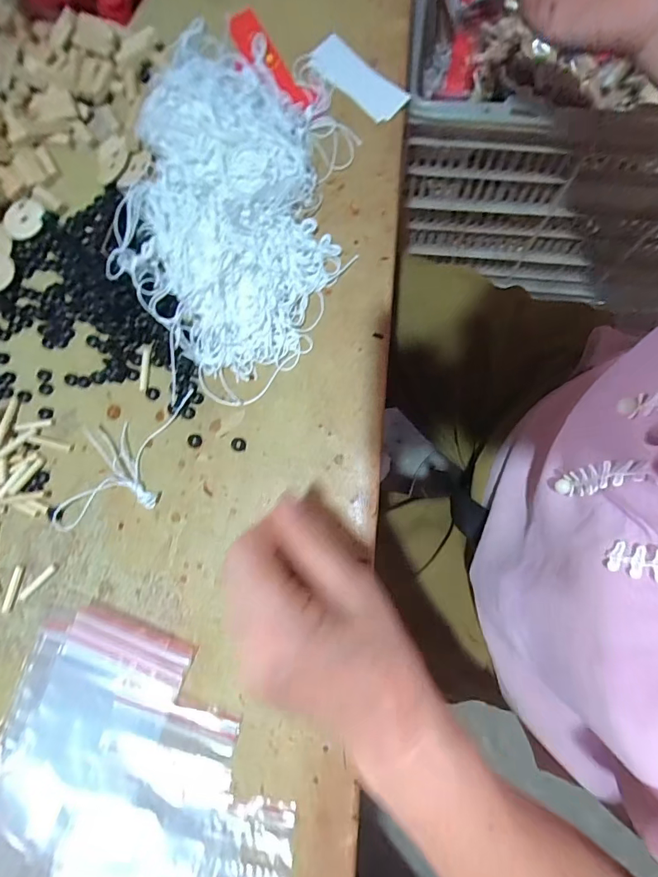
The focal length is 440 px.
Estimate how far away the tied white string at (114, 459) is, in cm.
31.1
